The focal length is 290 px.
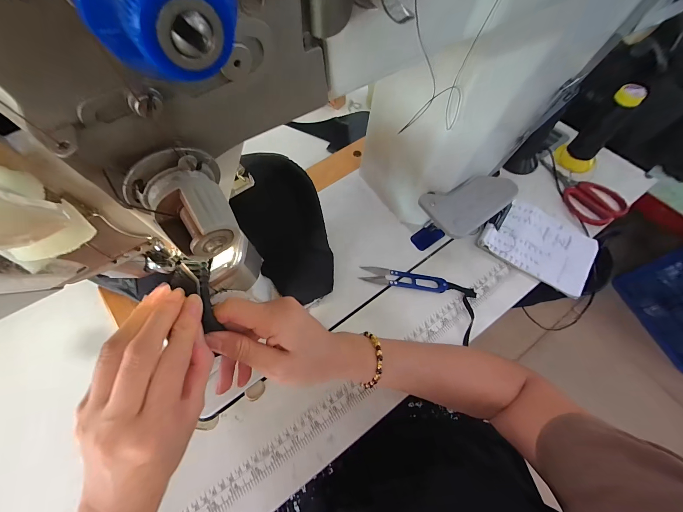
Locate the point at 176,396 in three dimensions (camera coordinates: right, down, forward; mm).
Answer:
(-96, 82, 171)

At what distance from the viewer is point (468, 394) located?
11.08 inches

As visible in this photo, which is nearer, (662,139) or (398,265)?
(398,265)

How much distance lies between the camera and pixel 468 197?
348mm

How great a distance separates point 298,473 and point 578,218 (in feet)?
1.73

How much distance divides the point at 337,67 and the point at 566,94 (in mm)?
301

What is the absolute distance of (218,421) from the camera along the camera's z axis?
13.66 inches

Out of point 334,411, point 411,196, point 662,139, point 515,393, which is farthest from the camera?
point 662,139

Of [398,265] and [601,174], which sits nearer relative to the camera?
[398,265]

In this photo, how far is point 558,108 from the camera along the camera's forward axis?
30.8 centimetres

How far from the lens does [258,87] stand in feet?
0.29

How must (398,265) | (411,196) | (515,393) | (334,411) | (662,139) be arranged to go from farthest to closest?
1. (662,139)
2. (398,265)
3. (411,196)
4. (334,411)
5. (515,393)

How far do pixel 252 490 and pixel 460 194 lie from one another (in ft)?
1.33

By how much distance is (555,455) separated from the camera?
21.9 cm

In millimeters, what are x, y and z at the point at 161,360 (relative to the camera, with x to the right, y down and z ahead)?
(-103, 60, 167)

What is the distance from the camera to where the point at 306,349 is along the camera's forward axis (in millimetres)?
220

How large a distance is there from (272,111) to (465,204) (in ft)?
0.96

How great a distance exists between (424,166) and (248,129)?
25.2 cm

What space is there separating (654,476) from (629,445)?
0.076ft

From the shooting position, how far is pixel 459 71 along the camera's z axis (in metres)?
0.22

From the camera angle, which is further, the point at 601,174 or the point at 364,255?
the point at 601,174

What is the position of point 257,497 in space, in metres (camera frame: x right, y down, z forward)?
(-0.090, 0.258, 0.311)

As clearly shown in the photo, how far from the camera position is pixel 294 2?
0.08 meters
